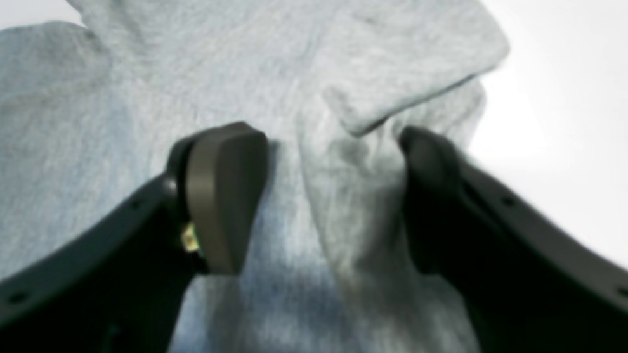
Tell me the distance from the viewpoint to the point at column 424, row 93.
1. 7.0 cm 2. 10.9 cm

2.

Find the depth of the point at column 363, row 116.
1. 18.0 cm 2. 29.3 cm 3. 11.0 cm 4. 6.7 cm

3.

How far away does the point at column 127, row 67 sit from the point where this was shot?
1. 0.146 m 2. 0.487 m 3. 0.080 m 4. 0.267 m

1.

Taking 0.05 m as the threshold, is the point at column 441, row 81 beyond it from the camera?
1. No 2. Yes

2.

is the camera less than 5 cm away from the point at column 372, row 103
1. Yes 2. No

2.

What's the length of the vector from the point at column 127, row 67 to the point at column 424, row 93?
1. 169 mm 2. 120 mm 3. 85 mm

2.

